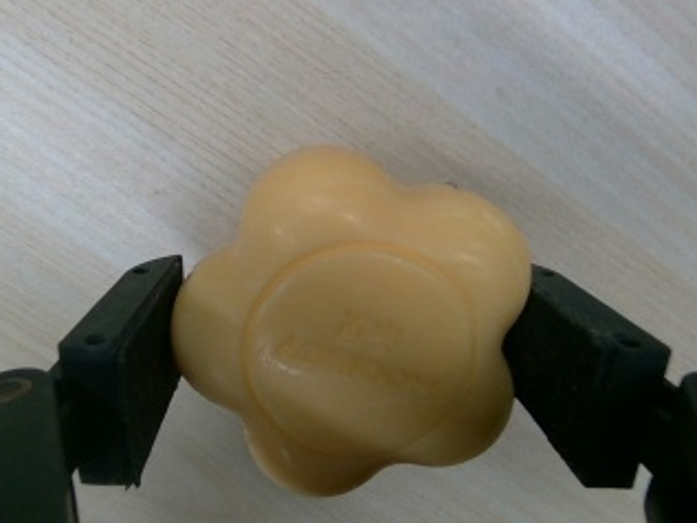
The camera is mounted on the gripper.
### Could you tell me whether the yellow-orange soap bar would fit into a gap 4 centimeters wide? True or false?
false

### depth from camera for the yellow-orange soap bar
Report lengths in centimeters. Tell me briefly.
The distance between the lens and the yellow-orange soap bar is 7.3 centimeters.

